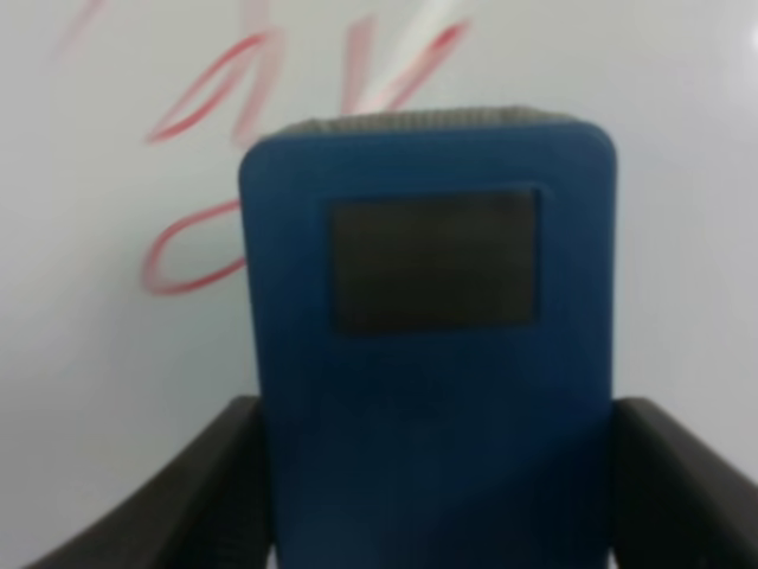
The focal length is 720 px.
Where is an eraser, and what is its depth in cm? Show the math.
Pixel: (432, 357)
Edge pixels: (257, 345), (611, 345)
Span in pixels = 611 - 257 = 354 px
Actual span: about 5.0 cm
Depth = focal length * actual span / span in pixels = 720 * 5.0 / 354 = 10.2 cm
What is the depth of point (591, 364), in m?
0.102
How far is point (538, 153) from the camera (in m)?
0.097
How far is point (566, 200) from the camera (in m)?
0.098
